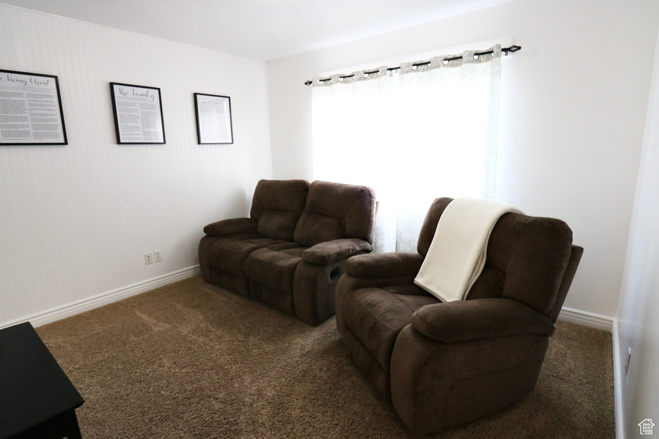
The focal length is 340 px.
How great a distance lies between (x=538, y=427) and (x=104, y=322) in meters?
2.99

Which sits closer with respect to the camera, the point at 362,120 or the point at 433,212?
the point at 433,212

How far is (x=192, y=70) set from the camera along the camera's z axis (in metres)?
3.44

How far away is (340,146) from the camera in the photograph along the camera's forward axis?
11.5ft

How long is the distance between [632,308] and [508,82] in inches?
66.6

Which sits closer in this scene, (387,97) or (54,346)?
(54,346)

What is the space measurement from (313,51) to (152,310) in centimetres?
299

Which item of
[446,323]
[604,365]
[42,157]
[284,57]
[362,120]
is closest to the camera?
[446,323]

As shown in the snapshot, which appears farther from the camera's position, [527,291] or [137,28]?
[137,28]

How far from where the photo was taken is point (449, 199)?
92.0 inches

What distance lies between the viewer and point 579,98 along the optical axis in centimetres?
229

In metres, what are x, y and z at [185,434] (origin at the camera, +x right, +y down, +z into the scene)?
(-0.69, 1.03, 1.64)

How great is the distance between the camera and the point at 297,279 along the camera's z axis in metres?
2.61

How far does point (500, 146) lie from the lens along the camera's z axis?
105 inches

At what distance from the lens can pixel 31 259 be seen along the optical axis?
8.50 feet

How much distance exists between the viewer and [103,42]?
280 cm

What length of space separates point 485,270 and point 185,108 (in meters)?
3.10

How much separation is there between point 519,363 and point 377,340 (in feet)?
2.22

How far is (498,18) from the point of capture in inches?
99.3

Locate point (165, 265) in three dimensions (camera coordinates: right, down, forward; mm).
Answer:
(-1654, 461, 3451)

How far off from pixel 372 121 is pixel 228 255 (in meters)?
1.82

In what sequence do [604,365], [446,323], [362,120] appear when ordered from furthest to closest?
[362,120] → [604,365] → [446,323]

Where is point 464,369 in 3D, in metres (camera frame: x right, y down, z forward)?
(0.60, 0.66, 1.51)
